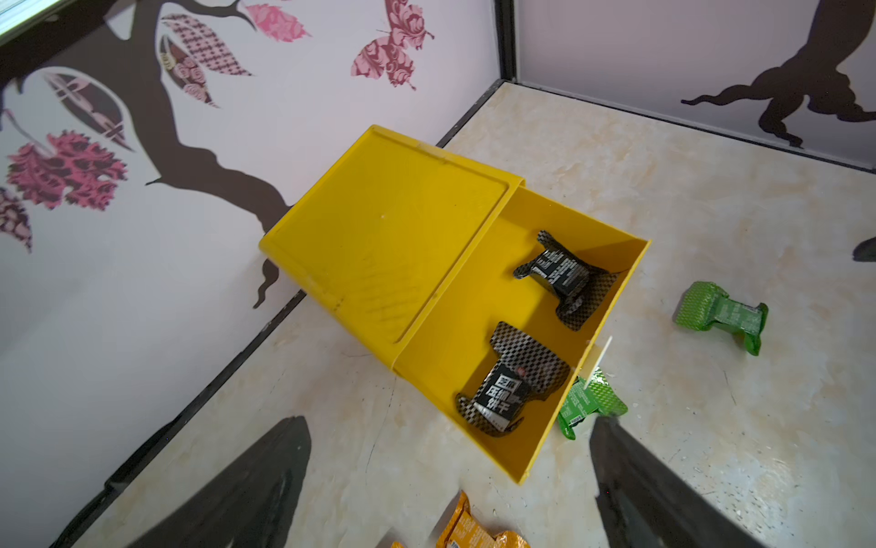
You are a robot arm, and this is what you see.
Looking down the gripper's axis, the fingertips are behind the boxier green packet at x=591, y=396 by 19 cm.
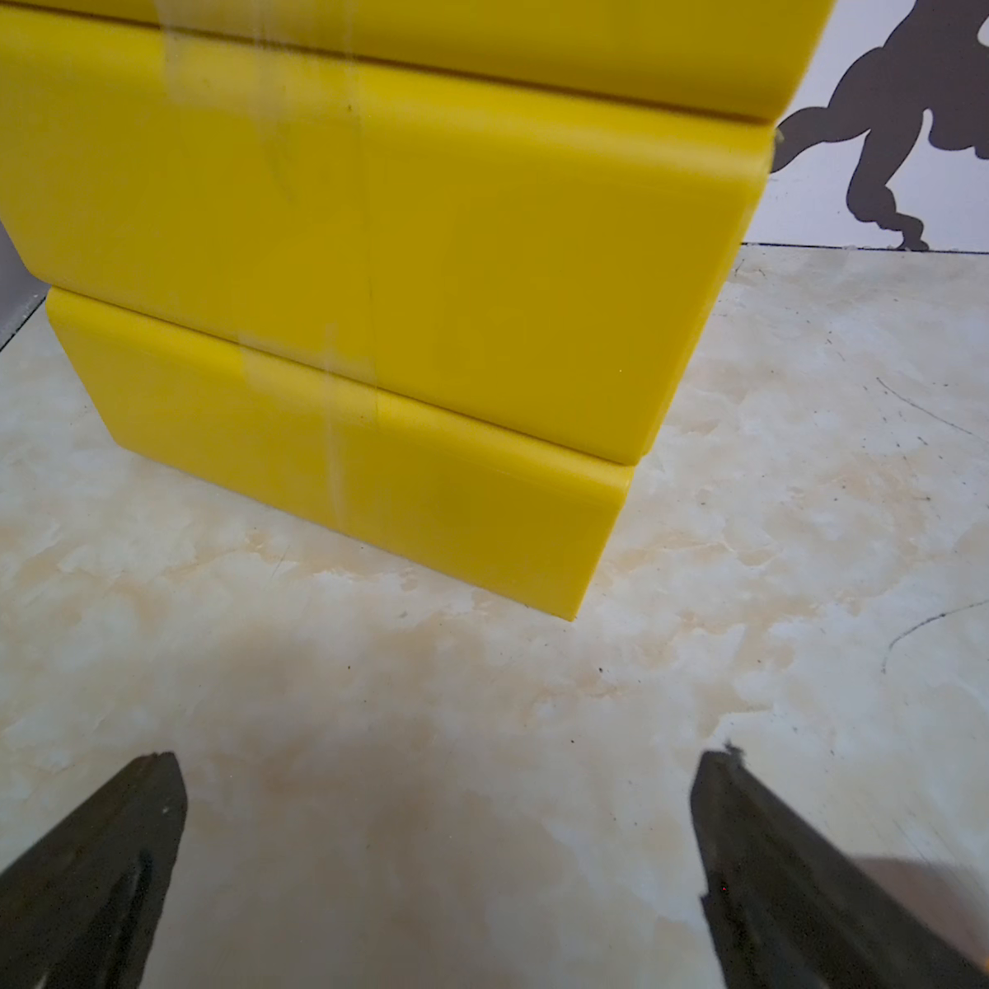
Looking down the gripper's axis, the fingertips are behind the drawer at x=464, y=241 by 6 cm.
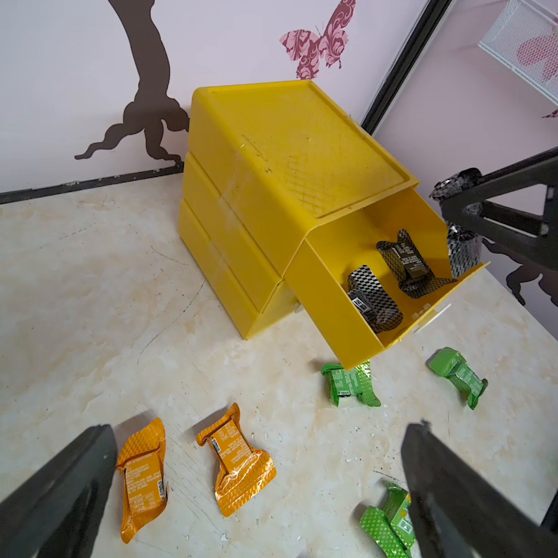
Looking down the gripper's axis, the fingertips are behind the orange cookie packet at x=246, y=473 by 15 cm.
